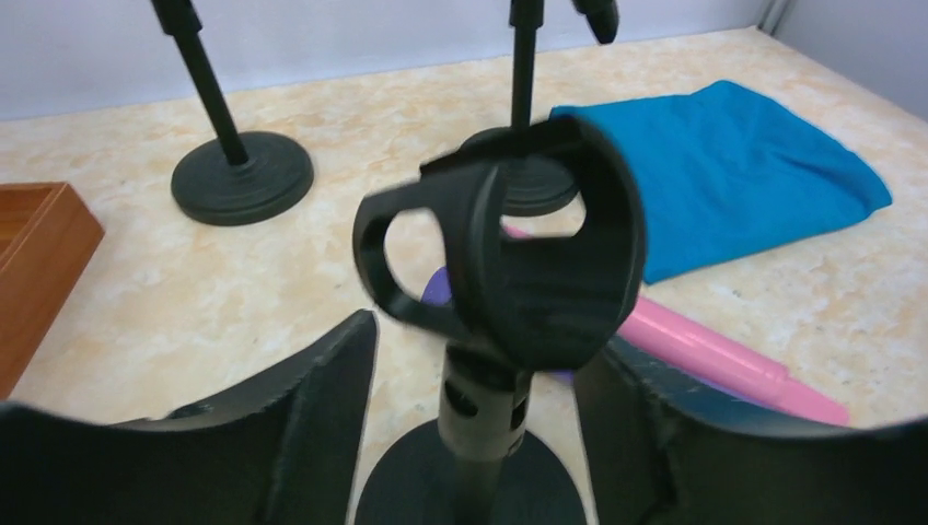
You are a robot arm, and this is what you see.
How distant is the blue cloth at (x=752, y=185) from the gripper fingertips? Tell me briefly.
34.9 cm from the fingertips.
